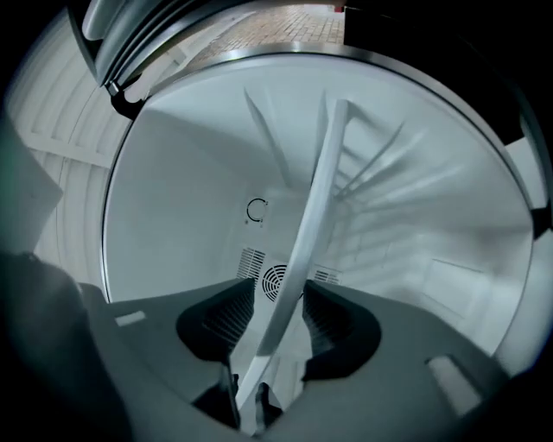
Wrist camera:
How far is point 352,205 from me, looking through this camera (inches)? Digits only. 8
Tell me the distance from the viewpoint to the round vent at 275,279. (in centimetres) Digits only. 22
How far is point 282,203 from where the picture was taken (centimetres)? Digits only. 23
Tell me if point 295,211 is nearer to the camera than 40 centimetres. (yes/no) Yes.
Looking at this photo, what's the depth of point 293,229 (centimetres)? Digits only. 23
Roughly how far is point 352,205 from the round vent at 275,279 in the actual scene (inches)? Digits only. 8
